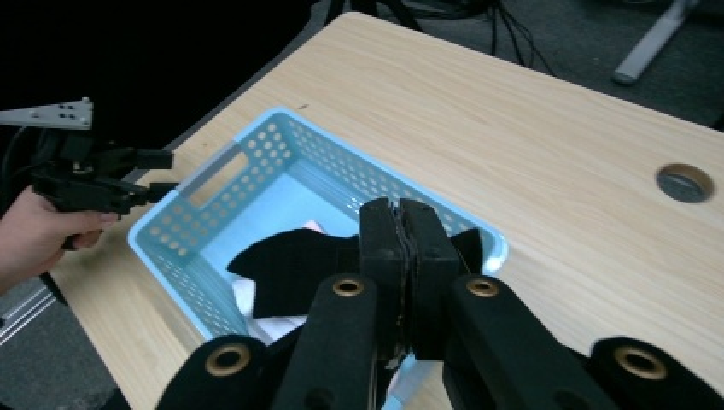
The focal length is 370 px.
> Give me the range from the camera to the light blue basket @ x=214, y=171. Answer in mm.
Somewhere near 392 millimeters.
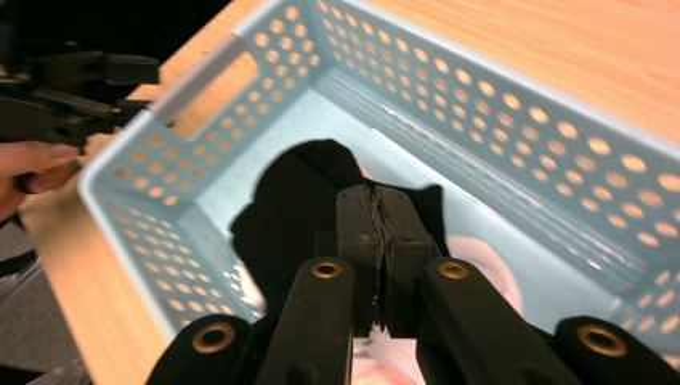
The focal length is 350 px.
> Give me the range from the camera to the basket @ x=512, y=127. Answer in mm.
Somewhere near 193 millimeters.
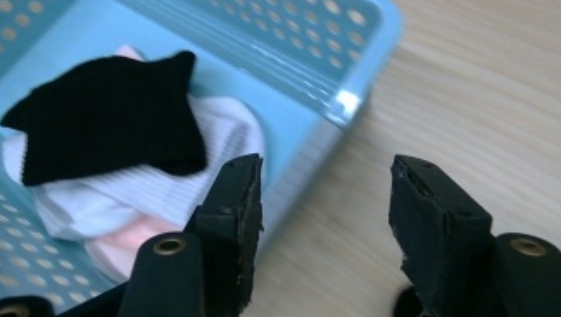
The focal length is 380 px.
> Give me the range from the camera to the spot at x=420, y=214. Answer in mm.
Somewhere near 81 millimeters.
